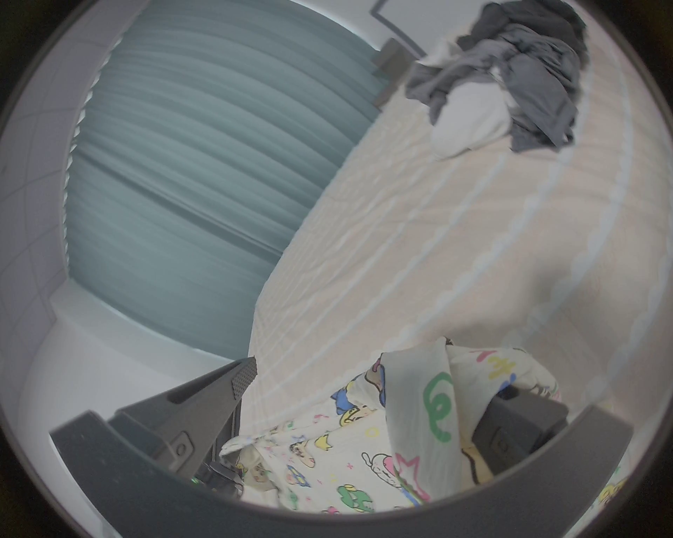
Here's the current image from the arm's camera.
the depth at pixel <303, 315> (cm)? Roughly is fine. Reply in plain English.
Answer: Pixel <303, 315> appears at a camera distance of 47 cm.
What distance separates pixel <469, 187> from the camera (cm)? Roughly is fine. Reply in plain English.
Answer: Pixel <469, 187> has a depth from the camera of 20 cm.
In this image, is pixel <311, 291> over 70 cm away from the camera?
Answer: no
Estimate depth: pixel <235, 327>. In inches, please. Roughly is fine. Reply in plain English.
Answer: Pixel <235, 327> appears at a camera distance of 68 in.
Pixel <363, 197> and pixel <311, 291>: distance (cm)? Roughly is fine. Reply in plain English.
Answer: distance from pixel <363, 197> to pixel <311, 291> is roughly 30 cm
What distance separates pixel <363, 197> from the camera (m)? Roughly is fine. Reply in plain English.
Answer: Pixel <363, 197> appears at a camera distance of 0.48 m.
